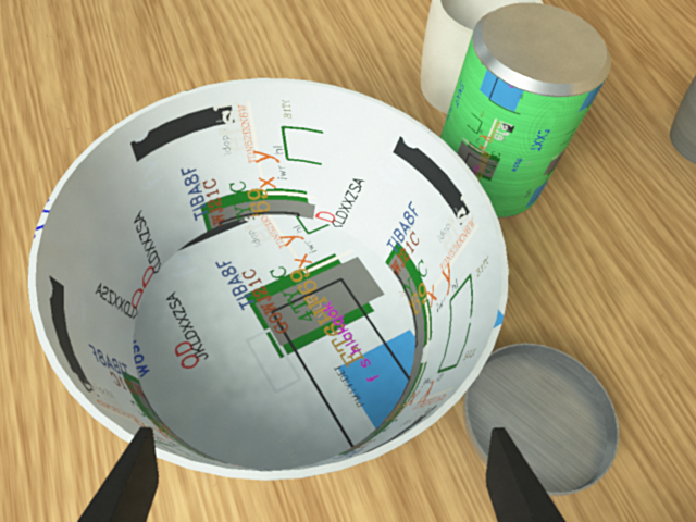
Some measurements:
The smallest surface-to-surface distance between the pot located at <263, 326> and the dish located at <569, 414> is 25 mm.
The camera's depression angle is 57°.
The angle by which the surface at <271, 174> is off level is 75°.
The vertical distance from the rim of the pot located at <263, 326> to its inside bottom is 85 mm.
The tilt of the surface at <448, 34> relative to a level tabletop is 89°.
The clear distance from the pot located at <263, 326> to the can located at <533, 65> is 43 mm.
